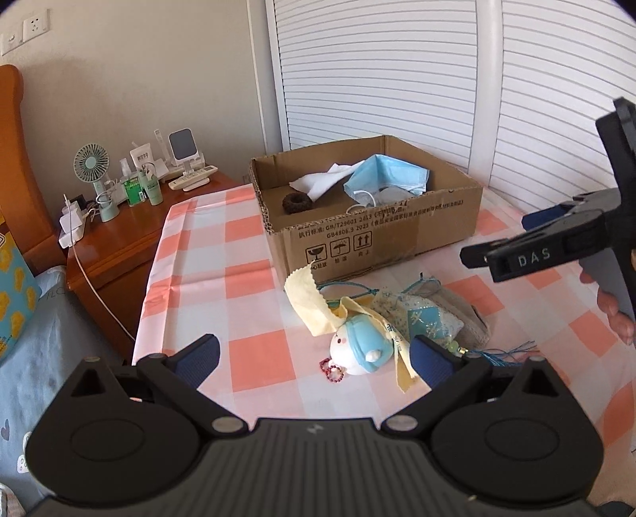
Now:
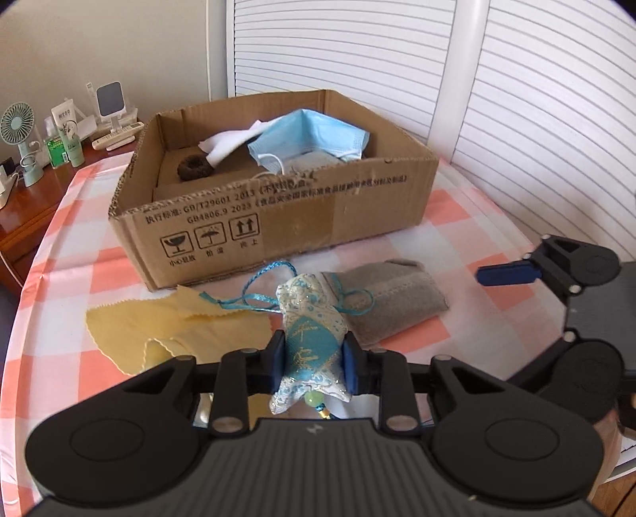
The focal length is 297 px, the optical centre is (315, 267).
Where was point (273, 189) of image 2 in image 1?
[382, 214]
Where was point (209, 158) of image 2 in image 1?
[310, 195]
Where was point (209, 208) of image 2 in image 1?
[342, 227]
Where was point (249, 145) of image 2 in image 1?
[345, 184]
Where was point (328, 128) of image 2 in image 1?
[398, 168]
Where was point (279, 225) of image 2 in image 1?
[384, 239]
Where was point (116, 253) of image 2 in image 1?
[242, 268]
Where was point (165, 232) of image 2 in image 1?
[310, 244]
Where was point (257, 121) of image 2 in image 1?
[334, 165]
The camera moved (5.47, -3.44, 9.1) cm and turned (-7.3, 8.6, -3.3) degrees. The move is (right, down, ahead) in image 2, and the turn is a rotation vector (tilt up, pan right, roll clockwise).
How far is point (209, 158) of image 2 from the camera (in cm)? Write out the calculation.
Same point in image 1: (310, 195)
Lens distortion: too large to triangulate
Depth ≈ 28.6 cm
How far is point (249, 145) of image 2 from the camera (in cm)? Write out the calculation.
Same point in image 1: (345, 184)
Lens distortion: too large to triangulate
Depth ≈ 26.3 cm
